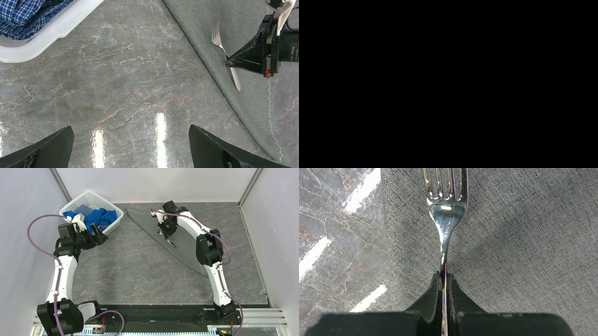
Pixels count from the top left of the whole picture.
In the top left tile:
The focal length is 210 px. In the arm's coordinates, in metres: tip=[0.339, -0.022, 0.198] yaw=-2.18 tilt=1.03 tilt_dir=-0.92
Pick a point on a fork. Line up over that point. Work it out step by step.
Fork: pixel (217, 39)
Where the gripper would land: (75, 125)
Error right in the image ≈ 0.311 m
Error up in the image ≈ 0.187 m
Image right, in the arm's axes = (cos(yaw), sin(yaw)) = (cos(-2.18), sin(-2.18)) = (-0.572, -0.820)
Image up, in the arm's axes = (-sin(yaw), cos(yaw)) = (0.820, -0.572)
Move = error right × image right + error up × image up = 0.311 × (-0.572, -0.820) + 0.187 × (0.820, -0.572) = (-0.025, -0.362) m
Target = tip + move = (0.339, -0.022) + (-0.025, -0.362) = (0.314, -0.384) m
Distance to move = √((-0.025)² + (-0.362)²) = 0.363 m
Lined up already (within 0.02 m)? 0.363 ≥ 0.02, so no
